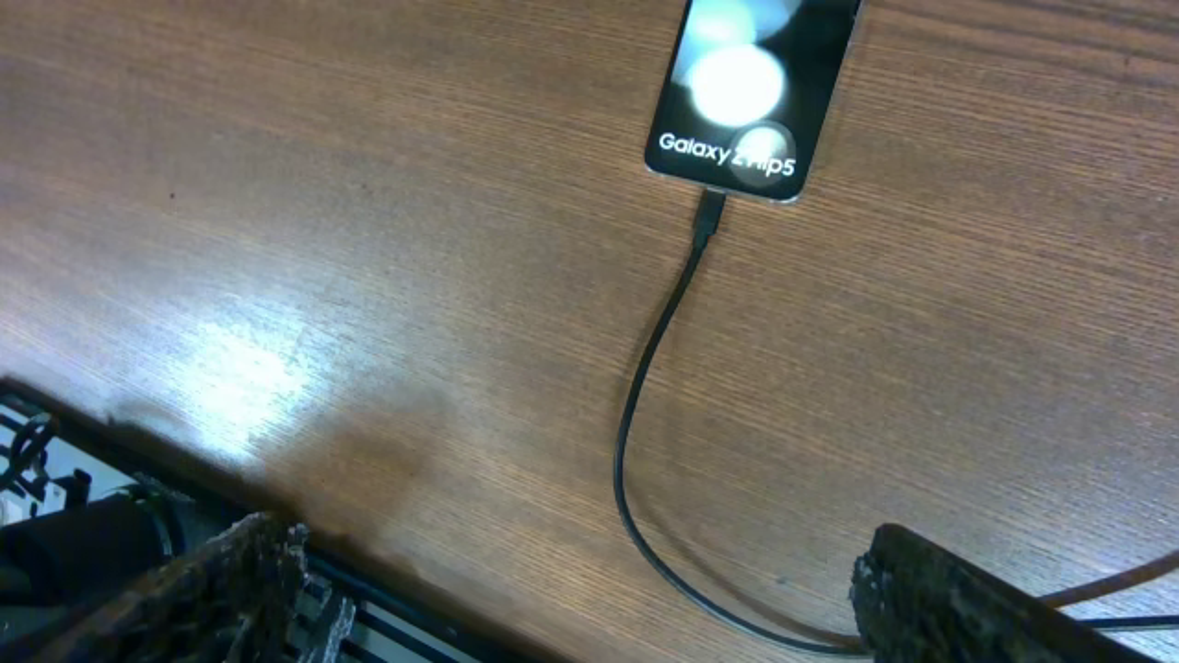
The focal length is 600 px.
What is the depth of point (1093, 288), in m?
0.225
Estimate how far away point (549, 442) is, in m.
0.295
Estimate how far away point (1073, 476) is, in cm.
22.9
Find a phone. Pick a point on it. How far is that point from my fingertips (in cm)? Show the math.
Where the fingertips would meet: pixel (582, 549), depth ≈ 9.5 cm
Phone: pixel (759, 54), depth ≈ 25.4 cm
Ahead = object depth - fingertip depth = 25.4 - 9.5 = 15.9 cm
Right of the fingertips ≈ 7.5 cm
Down from the fingertips ≈ -15.3 cm
Total distance = √(ahead² + right² + down²) = √(15.9² + 7.5² + (-15.3)²) = 23.3 cm
